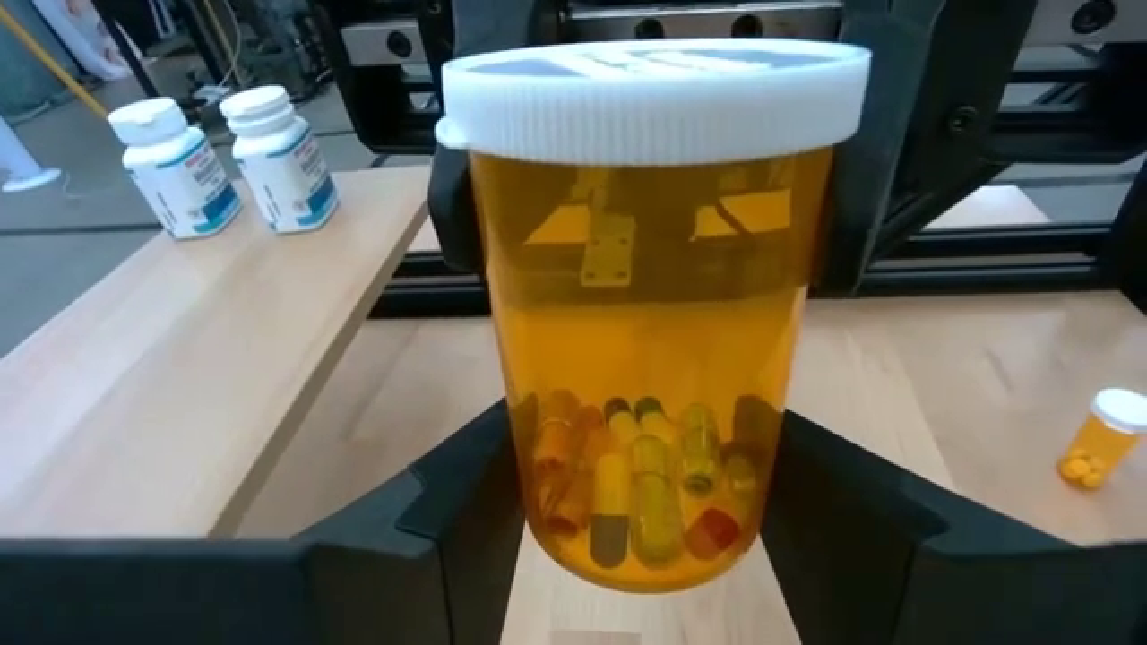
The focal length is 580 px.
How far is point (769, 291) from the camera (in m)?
0.066
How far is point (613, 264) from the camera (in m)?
0.064
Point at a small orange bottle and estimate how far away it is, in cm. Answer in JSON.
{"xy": [1113, 429], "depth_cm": 30.3}
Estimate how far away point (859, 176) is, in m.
0.067
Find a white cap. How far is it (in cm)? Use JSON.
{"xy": [723, 99], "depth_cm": 5.4}
